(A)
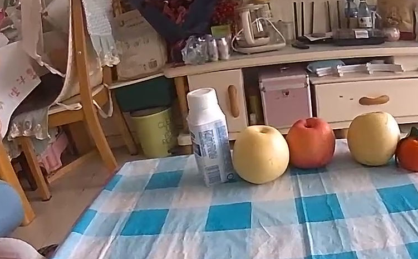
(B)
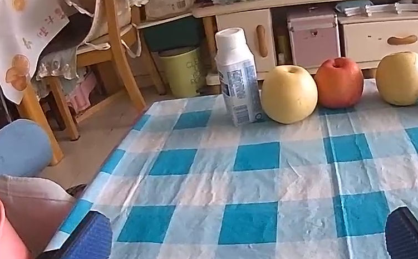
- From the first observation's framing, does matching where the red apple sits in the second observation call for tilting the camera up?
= no
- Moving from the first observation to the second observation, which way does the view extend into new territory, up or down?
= down
